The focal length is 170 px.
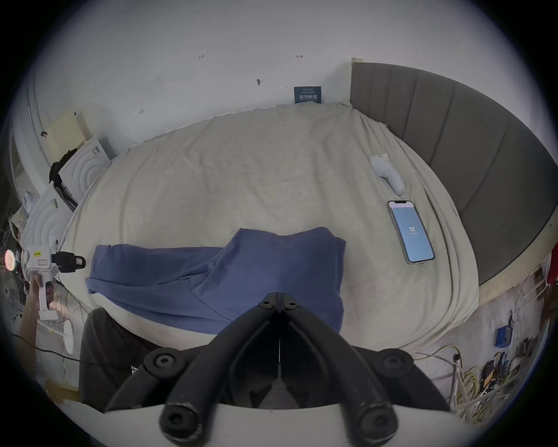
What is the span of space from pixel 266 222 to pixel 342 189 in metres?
0.181

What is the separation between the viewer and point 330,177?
1.199ft

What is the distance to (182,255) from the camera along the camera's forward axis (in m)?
0.275

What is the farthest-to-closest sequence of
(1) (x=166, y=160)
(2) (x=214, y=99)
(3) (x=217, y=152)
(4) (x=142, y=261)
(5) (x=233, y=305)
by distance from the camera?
(2) (x=214, y=99) → (1) (x=166, y=160) → (3) (x=217, y=152) → (4) (x=142, y=261) → (5) (x=233, y=305)

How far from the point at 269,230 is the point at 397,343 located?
0.966ft

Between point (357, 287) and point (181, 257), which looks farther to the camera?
point (181, 257)

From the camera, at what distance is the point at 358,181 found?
1.145ft

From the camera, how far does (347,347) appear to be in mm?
51

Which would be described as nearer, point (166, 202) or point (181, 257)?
point (181, 257)

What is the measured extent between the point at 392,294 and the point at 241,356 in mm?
255

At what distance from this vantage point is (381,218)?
289 millimetres

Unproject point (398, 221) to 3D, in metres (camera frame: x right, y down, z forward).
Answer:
(0.238, -0.005, 0.276)

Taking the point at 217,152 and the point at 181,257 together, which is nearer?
the point at 181,257

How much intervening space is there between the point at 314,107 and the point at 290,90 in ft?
0.866

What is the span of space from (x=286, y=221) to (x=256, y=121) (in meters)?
0.608

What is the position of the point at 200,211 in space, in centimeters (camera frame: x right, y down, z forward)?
(-18.2, -2.9, 35.3)

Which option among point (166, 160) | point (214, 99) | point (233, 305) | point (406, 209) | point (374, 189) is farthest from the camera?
point (214, 99)

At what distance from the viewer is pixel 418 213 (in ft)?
0.902

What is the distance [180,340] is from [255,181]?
14.45 inches

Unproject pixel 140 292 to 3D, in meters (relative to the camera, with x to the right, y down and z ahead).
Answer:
(-0.261, 0.130, 0.222)

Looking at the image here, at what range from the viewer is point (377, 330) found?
0.180m

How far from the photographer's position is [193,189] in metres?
0.404

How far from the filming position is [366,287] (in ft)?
0.723
